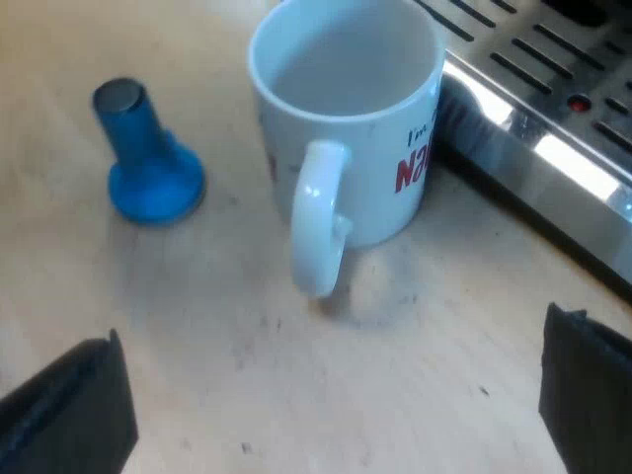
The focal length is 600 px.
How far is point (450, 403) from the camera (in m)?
0.261
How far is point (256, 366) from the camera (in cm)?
27.5
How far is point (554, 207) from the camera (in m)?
0.274
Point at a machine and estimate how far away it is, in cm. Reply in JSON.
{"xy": [553, 128], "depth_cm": 26.7}
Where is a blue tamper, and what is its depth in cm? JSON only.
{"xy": [148, 158], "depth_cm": 29.7}
